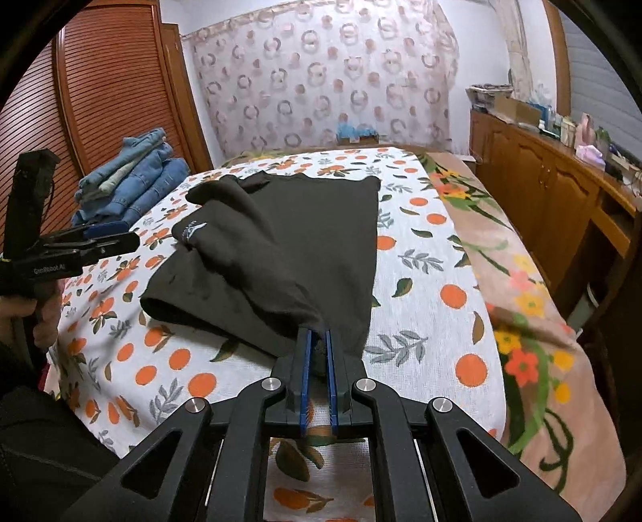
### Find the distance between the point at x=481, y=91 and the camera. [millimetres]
1179 mm.

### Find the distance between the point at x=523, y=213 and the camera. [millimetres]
1058 mm.

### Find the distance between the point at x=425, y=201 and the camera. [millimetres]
299 mm.

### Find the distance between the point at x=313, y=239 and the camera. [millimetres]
244 mm.

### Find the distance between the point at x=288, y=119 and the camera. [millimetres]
1832 mm.

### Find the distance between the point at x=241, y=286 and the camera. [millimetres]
185 mm.

